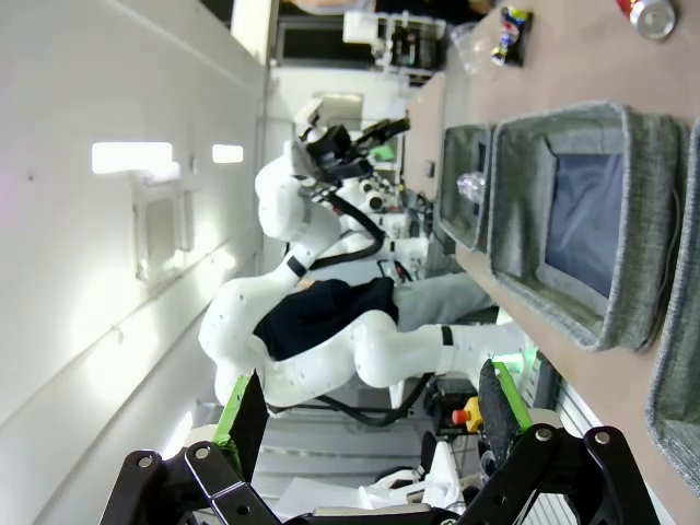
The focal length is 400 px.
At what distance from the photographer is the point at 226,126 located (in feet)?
12.985

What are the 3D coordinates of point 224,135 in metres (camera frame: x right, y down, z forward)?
(-1.303, -1.440, 3.922)

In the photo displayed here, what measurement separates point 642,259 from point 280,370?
71.2 centimetres

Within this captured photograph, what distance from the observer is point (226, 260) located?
421.6cm

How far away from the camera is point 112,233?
210.7cm

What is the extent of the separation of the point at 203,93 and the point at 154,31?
1.045m

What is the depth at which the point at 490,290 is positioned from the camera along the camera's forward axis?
75.9 centimetres

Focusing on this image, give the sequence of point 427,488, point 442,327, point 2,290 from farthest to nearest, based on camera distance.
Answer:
1. point 2,290
2. point 427,488
3. point 442,327

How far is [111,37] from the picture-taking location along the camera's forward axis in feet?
5.839

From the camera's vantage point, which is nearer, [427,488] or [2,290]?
[427,488]

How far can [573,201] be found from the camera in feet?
1.478

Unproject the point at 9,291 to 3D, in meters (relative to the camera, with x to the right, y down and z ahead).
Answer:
(-1.482, 0.086, 1.292)

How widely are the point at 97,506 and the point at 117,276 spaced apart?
4.717 feet

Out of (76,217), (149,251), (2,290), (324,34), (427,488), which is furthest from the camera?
(324,34)

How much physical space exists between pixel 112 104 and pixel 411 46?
357.9 cm

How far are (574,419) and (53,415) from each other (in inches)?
84.57

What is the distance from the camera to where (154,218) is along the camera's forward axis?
260.1cm

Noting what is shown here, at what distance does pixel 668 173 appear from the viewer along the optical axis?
9.58 inches

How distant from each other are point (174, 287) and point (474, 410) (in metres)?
2.625

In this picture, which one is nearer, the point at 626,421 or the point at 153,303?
the point at 626,421

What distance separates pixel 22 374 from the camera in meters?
1.343

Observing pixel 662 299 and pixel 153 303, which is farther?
pixel 153 303

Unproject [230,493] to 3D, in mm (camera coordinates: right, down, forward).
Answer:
(-27, 51, 79)
